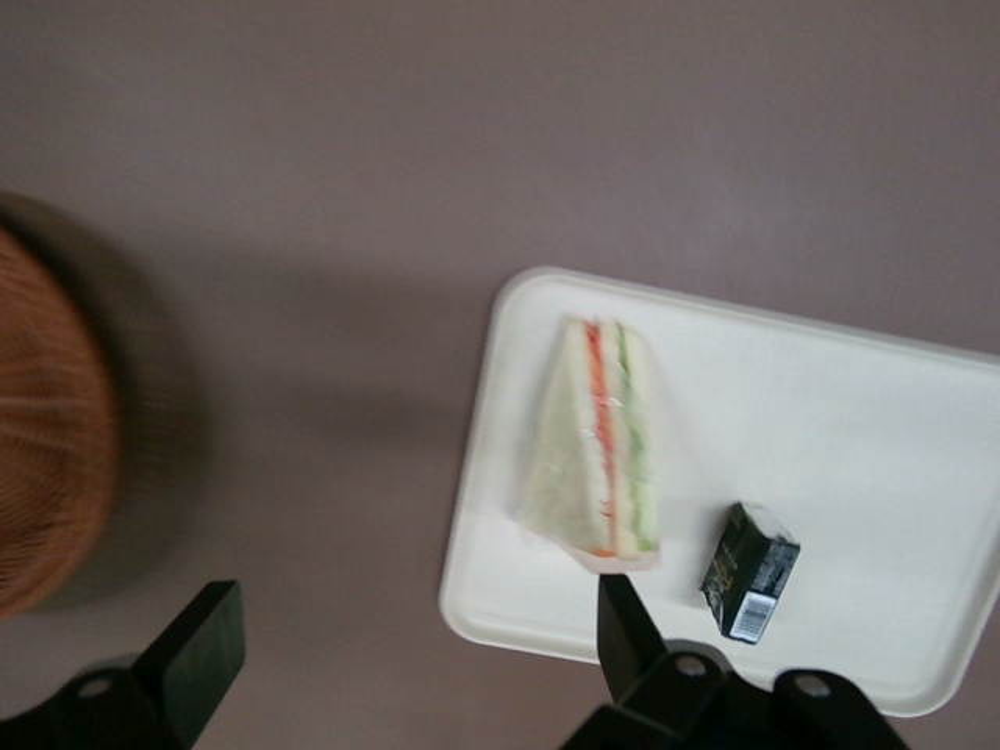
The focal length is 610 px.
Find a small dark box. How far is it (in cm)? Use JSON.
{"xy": [747, 572], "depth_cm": 36.6}
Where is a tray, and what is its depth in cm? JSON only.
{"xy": [874, 453], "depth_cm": 40.0}
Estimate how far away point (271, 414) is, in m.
0.41
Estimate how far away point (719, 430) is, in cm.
39.9
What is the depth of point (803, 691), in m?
0.10
